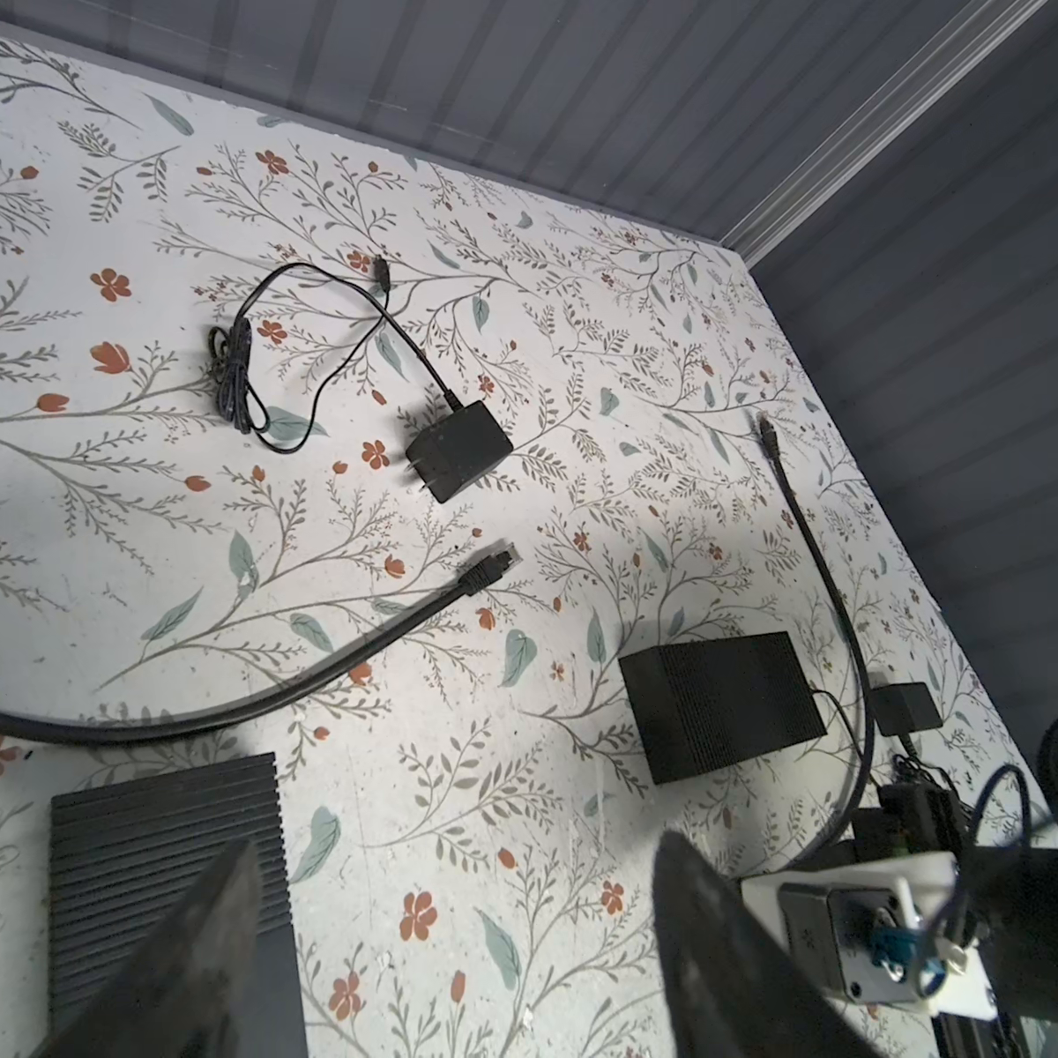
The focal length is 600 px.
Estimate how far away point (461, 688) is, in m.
0.289
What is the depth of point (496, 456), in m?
0.330
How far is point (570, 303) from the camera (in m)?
0.486
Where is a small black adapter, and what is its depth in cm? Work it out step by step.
Pixel: (458, 450)
Opposite edges: (421, 476), (495, 422)
Apparent size = sqrt((495 - 421)^2 + (476 - 422)^2) = 92 px
Physical size ≈ 5.2 cm
Depth = focal length * physical size / apparent size = 600 * 5.2 / 92 = 33.9 cm
